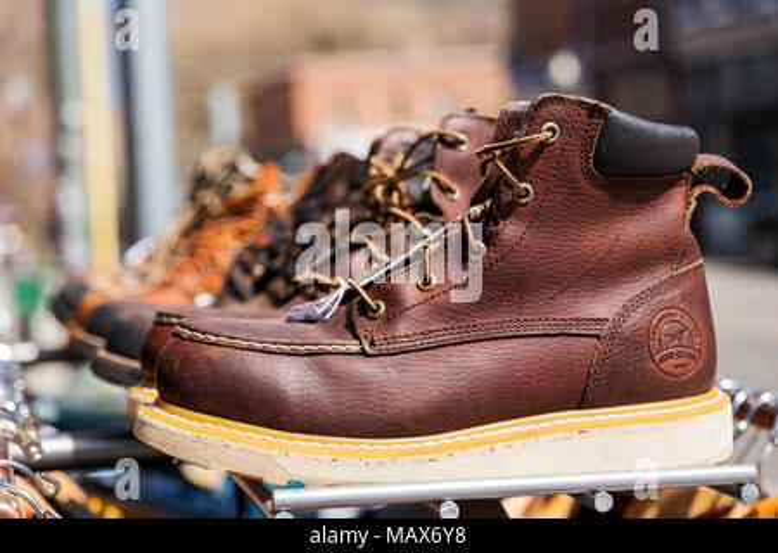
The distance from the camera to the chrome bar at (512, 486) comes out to 651 mm.
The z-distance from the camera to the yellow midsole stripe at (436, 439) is 697 mm.
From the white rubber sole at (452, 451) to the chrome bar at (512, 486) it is 51 mm.
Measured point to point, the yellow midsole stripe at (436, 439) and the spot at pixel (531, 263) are 104 mm apart.
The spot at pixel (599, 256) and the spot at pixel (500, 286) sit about 54 mm from each other.
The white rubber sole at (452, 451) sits 692 mm from the camera.
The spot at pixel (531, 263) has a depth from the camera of 705 mm.
